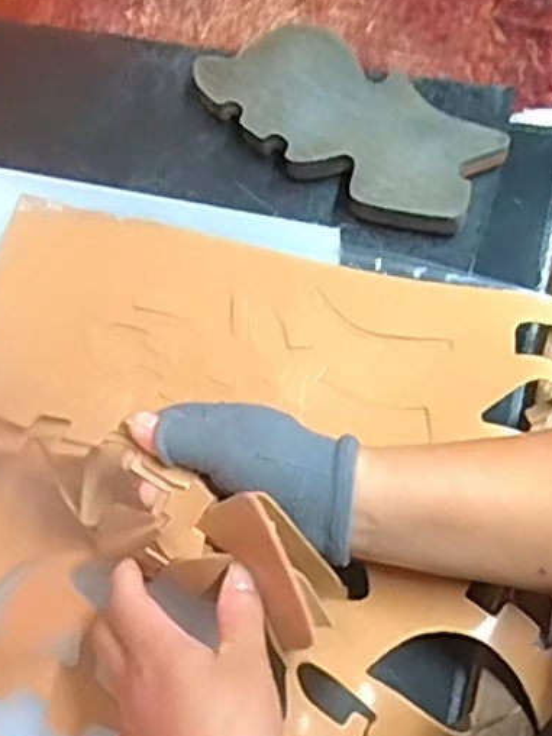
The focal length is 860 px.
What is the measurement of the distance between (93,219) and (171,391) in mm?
132

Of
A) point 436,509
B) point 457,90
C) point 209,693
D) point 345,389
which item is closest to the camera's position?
point 209,693

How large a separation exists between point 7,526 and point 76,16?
15.99 inches

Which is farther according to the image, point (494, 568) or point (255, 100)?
point (255, 100)

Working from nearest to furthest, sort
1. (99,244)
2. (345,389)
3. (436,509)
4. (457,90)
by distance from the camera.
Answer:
(436,509)
(345,389)
(99,244)
(457,90)

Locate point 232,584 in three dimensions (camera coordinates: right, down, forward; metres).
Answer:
(-0.019, 0.097, 0.381)

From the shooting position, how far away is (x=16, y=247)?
0.548 meters

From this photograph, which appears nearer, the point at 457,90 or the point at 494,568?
the point at 494,568

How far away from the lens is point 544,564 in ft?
1.217

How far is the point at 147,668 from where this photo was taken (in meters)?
0.350

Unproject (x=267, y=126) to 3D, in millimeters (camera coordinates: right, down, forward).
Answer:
(-5, -160, 580)

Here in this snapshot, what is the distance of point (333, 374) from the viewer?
49.7 cm

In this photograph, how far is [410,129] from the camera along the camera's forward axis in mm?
568

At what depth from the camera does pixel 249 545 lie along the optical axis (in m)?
0.389

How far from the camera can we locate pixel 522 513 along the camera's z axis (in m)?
0.368

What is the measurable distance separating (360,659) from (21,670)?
179 mm

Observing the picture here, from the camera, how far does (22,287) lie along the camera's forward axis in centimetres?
53.1

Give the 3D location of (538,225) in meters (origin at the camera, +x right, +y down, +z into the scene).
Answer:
(0.174, -0.094, 0.563)

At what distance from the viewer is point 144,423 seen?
1.326 ft

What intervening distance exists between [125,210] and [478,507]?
12.04 inches

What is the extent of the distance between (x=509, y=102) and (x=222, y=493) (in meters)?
0.369

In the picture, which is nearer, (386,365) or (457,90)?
(386,365)
